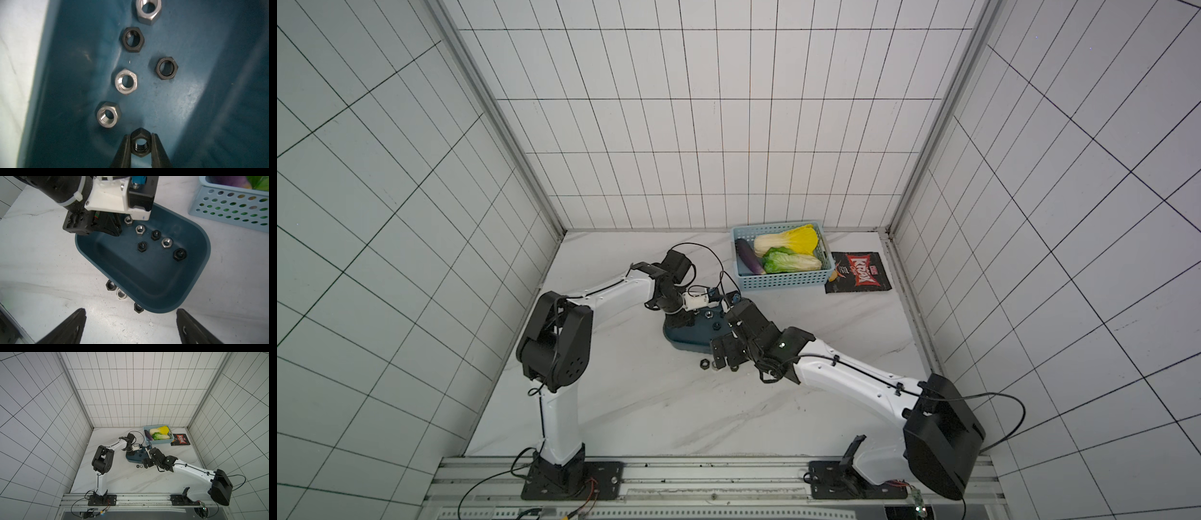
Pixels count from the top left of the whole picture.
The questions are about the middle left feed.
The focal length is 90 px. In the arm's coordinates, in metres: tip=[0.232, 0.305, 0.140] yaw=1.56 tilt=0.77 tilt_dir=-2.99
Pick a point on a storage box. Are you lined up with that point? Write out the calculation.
Storage box: pixel (130, 270)
Where the gripper would land if lowered straight down: (137, 305)
Offset right in the picture ≈ -0.022 m
Offset up in the picture ≈ 0.065 m
Picture right, in the arm's axes = (cos(yaw), sin(yaw)) = (cos(1.56), sin(1.56)) = (0.011, 1.000)
Picture up, in the arm's axes = (-sin(yaw), cos(yaw)) = (-1.000, 0.011)
Move = offset right × picture right + offset up × picture up = -0.022 × (0.011, 1.000) + 0.065 × (-1.000, 0.011) = (-0.065, -0.021) m
Target = tip + move = (0.232, 0.305) + (-0.065, -0.021) = (0.167, 0.284) m
Length of the move = √((-0.065)² + (-0.021)²) = 0.068 m
Lined up (within 0.02 m)? 0.068 ≥ 0.02, so no
